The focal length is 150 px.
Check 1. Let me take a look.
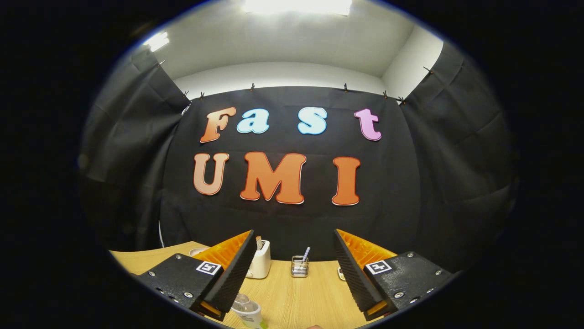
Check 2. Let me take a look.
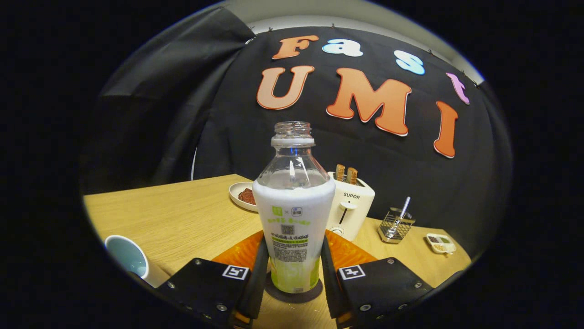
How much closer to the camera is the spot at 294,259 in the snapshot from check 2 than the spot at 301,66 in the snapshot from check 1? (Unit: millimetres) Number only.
1616
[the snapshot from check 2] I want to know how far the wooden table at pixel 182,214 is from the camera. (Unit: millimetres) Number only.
234
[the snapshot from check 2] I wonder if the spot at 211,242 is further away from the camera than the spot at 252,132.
No.
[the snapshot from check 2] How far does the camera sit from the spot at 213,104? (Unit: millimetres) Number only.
850
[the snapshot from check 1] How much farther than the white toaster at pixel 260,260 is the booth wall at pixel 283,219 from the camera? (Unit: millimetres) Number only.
293
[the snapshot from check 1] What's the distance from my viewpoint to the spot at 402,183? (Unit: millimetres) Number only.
705
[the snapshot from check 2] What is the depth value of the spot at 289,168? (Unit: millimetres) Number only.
88
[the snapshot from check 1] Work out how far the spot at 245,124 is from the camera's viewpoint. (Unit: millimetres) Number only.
920
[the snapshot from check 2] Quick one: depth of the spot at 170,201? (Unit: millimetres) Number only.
257
